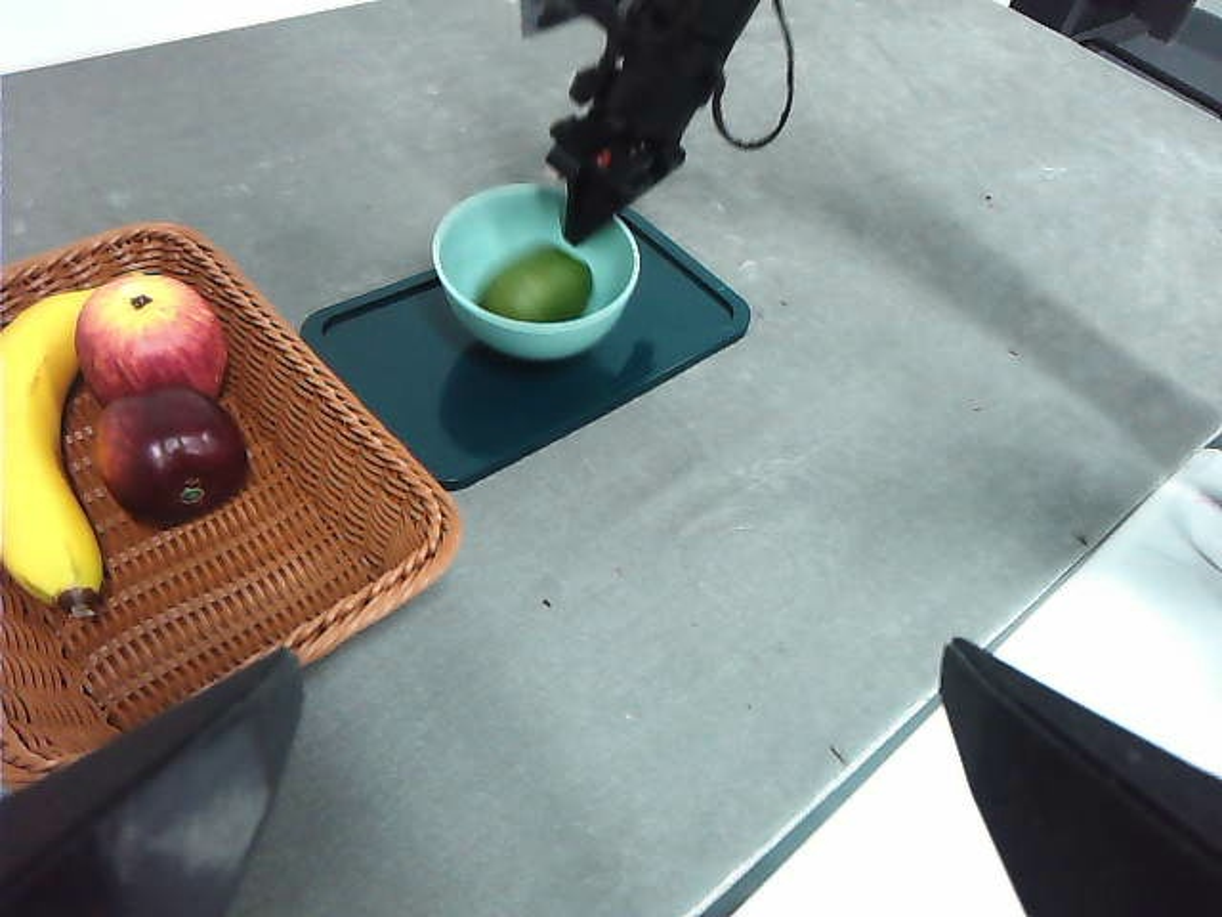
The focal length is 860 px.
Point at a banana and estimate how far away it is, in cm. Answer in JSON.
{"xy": [39, 480], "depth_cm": 39.7}
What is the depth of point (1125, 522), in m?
0.531
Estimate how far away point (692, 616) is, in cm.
44.8
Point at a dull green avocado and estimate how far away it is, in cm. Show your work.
Location: (537, 287)
Edge pixels: (487, 284), (590, 284)
Size in the image = 590 - 487 = 103 px
Real size: about 6.4 cm
Depth = focal length * real size / size in the image = 860 * 6.4 / 103 = 53.4 cm
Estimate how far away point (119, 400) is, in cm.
41.0
